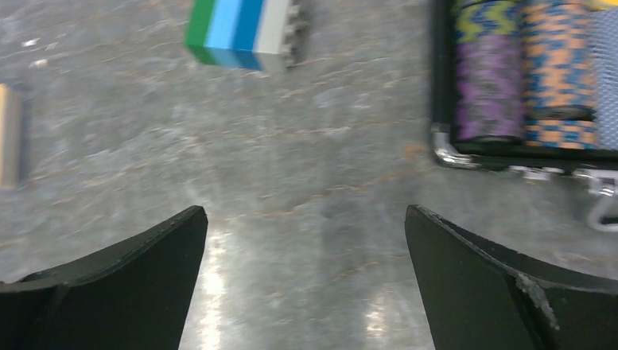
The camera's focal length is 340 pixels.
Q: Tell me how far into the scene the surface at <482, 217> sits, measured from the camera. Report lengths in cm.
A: 24.3 cm.
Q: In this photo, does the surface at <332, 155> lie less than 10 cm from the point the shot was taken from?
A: nope
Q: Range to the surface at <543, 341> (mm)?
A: About 64 mm.
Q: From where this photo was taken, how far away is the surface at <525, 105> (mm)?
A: I'd estimate 220 mm.
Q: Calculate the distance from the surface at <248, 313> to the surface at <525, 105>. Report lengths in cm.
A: Approximately 23.6 cm.
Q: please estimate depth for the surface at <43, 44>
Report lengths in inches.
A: About 12.1 in.
